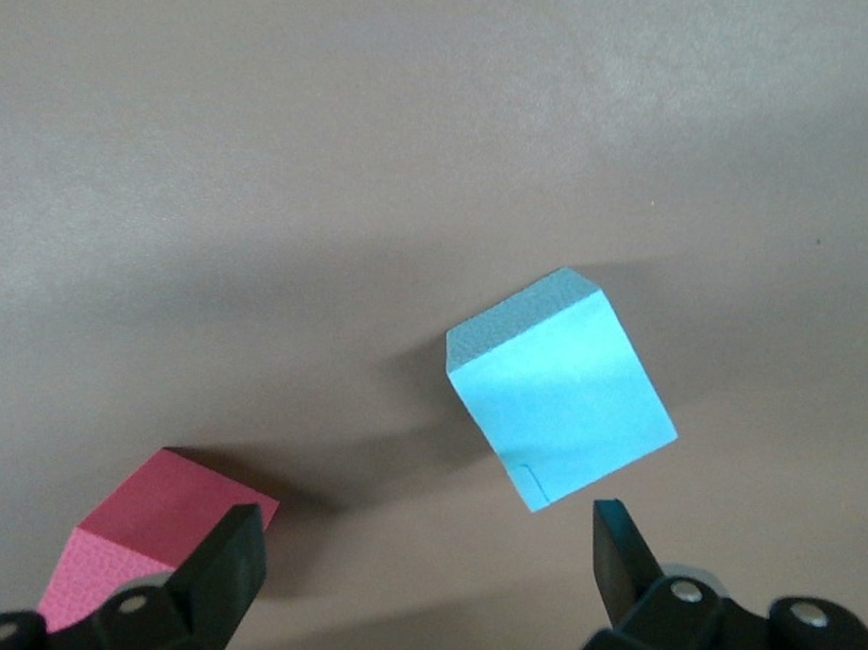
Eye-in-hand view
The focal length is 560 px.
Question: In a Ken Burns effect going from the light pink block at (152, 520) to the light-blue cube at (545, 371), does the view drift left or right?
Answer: right

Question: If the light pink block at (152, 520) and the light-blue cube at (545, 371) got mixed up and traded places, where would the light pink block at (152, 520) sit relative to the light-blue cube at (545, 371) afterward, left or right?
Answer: right

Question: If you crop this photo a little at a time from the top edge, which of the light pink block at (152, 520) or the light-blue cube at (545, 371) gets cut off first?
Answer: the light-blue cube

